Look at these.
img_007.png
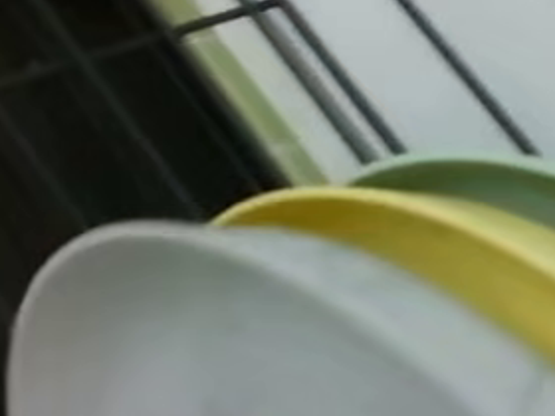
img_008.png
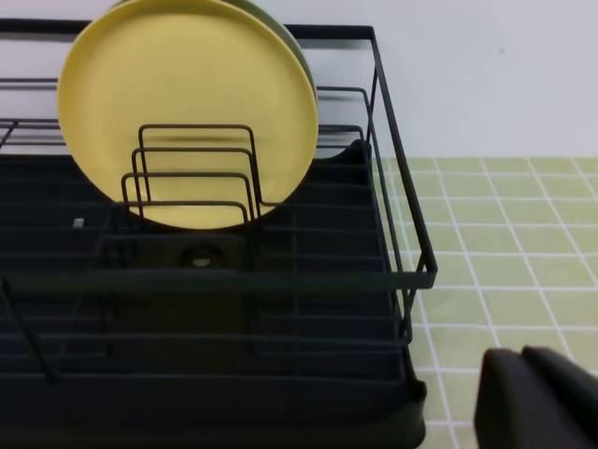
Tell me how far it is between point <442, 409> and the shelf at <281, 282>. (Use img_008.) 15.8 centimeters
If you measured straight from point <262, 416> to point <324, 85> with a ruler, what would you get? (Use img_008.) 30.9 centimeters
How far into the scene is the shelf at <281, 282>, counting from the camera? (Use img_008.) 26.4 centimeters
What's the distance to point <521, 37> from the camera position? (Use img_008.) 49.2 centimeters
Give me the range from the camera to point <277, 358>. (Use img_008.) 36.5 centimeters
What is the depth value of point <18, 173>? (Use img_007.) 35.2 centimeters
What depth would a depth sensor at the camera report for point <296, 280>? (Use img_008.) 26.3 centimeters
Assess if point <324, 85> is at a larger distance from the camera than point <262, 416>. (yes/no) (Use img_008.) Yes
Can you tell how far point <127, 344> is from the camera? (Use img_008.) 37.2 centimeters
